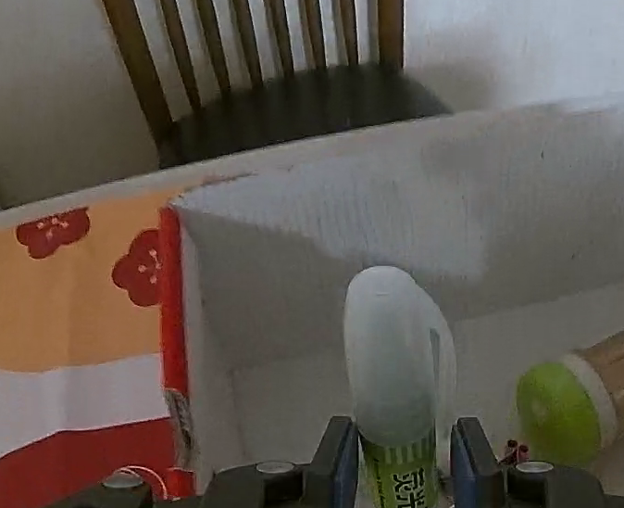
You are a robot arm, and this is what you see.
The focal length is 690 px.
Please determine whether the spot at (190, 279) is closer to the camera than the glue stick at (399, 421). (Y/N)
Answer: N.
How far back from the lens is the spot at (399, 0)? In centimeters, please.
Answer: 102.2
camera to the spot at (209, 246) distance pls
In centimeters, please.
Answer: 28.9
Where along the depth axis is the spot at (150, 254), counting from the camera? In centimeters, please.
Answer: 40.3
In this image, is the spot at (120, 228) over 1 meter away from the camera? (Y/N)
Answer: N.
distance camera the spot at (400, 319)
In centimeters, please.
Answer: 13.3
